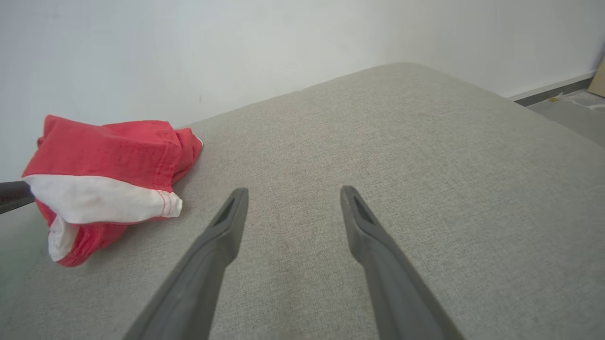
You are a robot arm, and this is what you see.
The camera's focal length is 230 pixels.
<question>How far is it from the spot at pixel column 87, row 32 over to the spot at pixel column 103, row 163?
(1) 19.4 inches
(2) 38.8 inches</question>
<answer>(1)</answer>
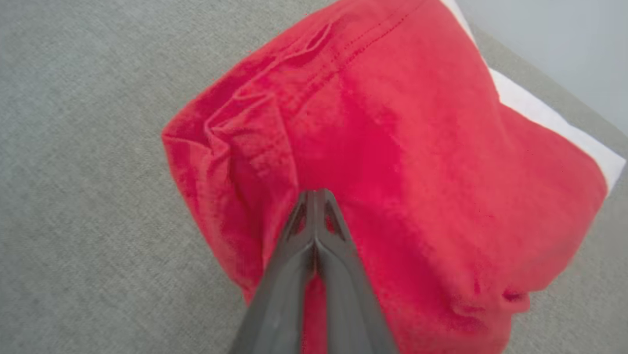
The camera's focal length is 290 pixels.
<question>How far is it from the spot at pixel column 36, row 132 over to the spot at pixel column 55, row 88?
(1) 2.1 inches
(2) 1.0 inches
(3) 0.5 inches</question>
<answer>(2)</answer>
